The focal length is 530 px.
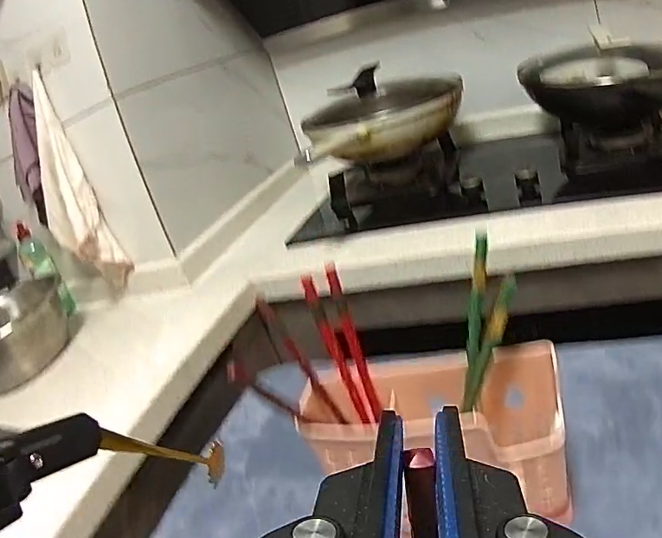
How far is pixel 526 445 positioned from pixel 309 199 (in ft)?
2.972

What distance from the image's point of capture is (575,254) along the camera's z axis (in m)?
0.669

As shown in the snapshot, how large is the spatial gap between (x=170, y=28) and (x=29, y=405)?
72.1cm

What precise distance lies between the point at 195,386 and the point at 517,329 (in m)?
0.479

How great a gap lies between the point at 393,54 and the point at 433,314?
69.4 cm

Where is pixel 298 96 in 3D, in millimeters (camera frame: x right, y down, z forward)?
(-93, -438, 1325)

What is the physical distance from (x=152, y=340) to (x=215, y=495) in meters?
0.326

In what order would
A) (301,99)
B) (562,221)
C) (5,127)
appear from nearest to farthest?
1. (562,221)
2. (5,127)
3. (301,99)

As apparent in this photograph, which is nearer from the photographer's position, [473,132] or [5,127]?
[5,127]

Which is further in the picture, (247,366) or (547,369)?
(247,366)

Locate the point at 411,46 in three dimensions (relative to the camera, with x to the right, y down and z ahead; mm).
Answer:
(172, -520, 1168)

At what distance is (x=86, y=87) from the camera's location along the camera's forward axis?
81.9cm

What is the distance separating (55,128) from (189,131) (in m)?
0.262

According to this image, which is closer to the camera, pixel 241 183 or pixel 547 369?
pixel 547 369

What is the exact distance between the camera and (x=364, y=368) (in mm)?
400

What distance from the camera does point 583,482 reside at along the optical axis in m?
0.391

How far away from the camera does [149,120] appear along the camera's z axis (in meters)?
0.889

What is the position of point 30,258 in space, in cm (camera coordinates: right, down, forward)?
(-63.3, -2.9, 99.7)

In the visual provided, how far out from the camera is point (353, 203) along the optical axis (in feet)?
3.323

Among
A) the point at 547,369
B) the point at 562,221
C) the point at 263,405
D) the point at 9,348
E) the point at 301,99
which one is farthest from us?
the point at 301,99

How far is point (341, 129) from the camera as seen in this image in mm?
904

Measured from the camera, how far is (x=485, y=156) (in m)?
1.059

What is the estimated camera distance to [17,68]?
848 mm
